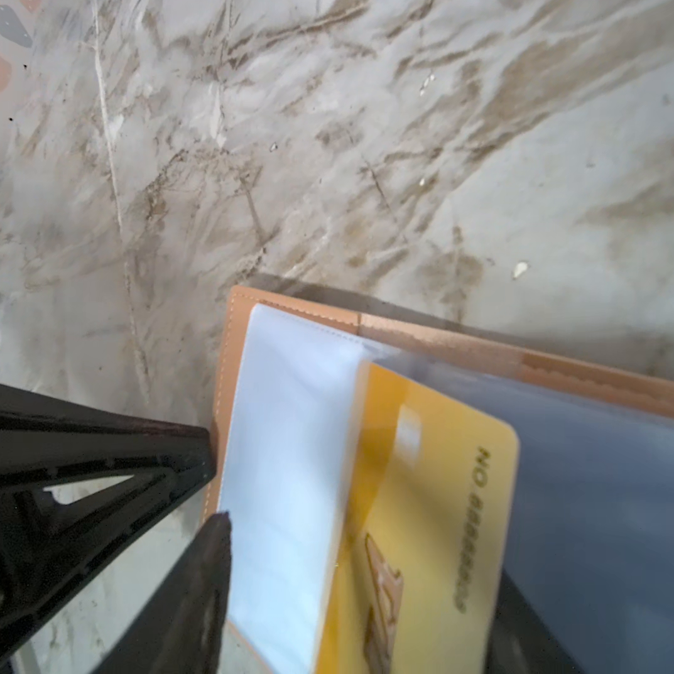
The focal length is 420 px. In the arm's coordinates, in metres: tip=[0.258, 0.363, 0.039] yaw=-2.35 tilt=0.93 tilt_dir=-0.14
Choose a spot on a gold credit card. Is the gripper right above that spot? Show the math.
Gold credit card: pixel (434, 630)
Spot straight below the gripper: (348, 531)
Gap right in the image ≈ 0.025 m
Gap up in the image ≈ -0.009 m
Image right, in the arm's axes = (cos(yaw), sin(yaw)) = (cos(-2.35), sin(-2.35)) = (-0.703, -0.711)
Image up, in the arm's axes = (-sin(yaw), cos(yaw)) = (0.711, -0.703)
Move = gap right × image right + gap up × image up = 0.025 × (-0.703, -0.711) + (-0.009) × (0.711, -0.703) = (-0.024, -0.011) m
Target = tip + move = (0.258, 0.363) + (-0.024, -0.011) = (0.234, 0.352) m
Distance to move = √((-0.024)² + (-0.011)²) = 0.026 m
Lined up (within 0.02 m)? 0.026 ≥ 0.02, so no
